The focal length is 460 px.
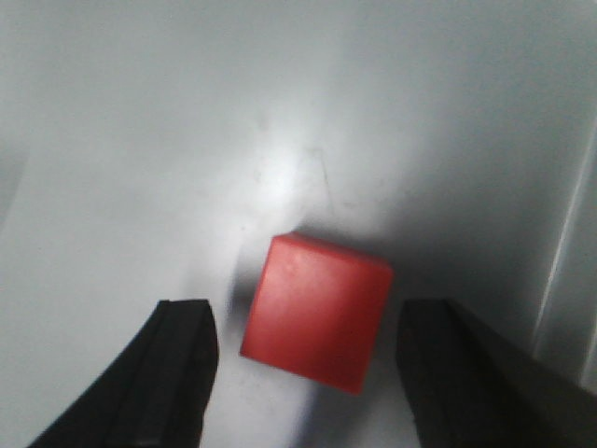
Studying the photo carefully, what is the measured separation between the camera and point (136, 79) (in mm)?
173

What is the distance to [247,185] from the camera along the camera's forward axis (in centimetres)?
16.7

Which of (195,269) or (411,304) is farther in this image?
(195,269)

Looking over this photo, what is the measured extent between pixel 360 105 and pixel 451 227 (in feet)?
0.171

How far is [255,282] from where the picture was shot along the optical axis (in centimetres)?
16.6

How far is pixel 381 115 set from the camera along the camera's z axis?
0.161m

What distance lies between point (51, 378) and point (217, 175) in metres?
0.101

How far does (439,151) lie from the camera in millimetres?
158

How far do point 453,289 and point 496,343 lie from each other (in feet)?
0.222

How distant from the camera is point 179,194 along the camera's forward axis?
0.558ft

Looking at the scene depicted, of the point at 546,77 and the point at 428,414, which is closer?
the point at 428,414

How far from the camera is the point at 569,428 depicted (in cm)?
6.4

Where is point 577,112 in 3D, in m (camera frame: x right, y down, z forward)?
(0.090, -0.031, 0.153)

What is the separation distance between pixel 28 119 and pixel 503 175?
0.176 metres

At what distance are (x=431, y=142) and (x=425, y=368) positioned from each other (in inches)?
3.57

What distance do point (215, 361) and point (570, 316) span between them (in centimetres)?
10.8

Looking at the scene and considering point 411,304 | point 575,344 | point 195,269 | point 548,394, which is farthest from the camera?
point 195,269

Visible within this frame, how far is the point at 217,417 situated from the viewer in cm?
16.8

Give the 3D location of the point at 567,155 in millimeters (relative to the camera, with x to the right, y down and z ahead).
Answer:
(87, -17, 153)

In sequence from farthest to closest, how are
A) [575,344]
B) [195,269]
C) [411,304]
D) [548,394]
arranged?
1. [195,269]
2. [575,344]
3. [411,304]
4. [548,394]

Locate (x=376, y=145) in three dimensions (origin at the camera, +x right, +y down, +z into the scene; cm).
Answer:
(2.6, -2.2, 16.1)

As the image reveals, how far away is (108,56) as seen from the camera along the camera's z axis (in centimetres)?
17.5
